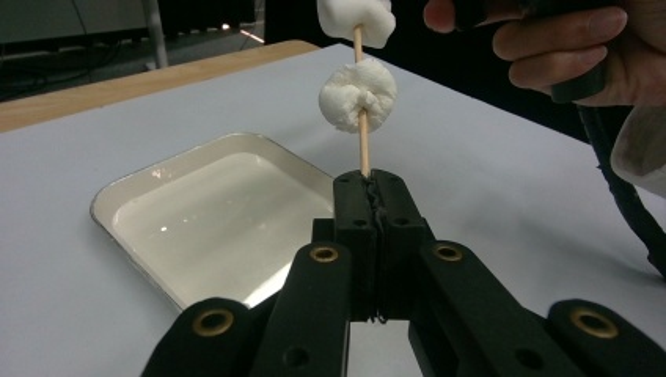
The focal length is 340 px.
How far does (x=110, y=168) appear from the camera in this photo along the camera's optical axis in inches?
11.06

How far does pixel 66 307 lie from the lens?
19.2 centimetres

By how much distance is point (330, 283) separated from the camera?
6.2 cm

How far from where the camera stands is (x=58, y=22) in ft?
4.445

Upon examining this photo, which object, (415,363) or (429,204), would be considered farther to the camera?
(429,204)

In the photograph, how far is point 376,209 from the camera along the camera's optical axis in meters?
0.085

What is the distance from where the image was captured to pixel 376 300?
8.0 cm

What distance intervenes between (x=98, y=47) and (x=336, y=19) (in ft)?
7.049

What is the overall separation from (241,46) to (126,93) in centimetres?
192.5

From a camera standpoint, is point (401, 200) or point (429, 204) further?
point (429, 204)

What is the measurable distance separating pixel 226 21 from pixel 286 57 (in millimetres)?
2006

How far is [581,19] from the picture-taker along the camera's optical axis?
0.168 meters

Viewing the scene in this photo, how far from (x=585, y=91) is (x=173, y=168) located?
285 millimetres

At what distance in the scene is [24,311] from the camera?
0.186 meters

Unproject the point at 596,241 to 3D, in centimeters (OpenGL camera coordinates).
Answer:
(23.5, -4.7, -30.3)

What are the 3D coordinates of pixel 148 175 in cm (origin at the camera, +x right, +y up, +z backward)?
(-14.2, 1.1, -26.1)

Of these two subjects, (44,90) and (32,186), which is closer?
(32,186)

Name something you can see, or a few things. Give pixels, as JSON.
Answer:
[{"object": "skewer", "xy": [363, 145]}]
